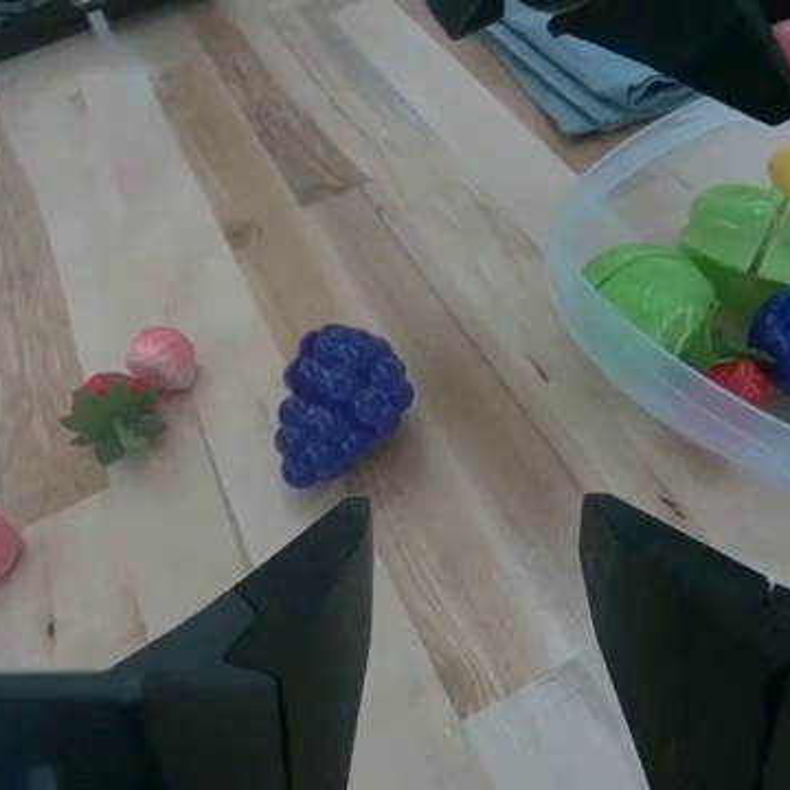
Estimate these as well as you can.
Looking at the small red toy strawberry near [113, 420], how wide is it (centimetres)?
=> Approximately 3.6 centimeters.
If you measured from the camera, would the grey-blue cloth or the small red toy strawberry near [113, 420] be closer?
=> The small red toy strawberry.
